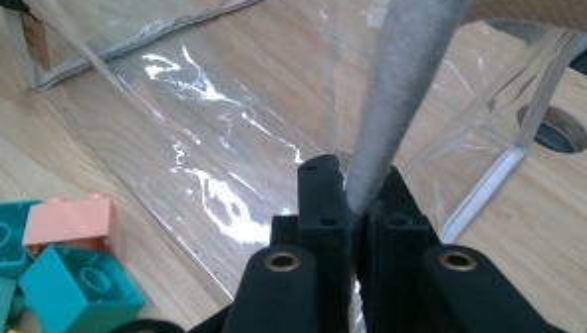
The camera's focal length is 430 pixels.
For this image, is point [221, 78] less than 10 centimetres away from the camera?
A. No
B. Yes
A
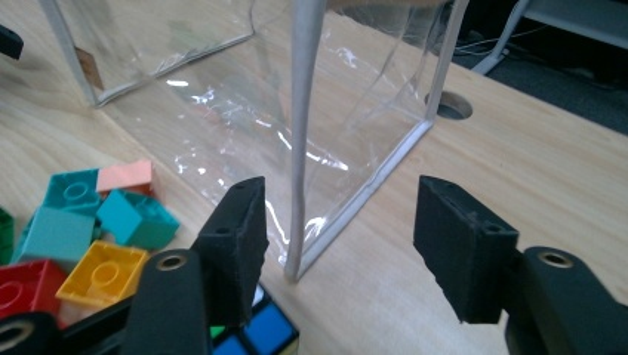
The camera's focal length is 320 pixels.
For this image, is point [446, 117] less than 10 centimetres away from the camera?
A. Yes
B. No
B
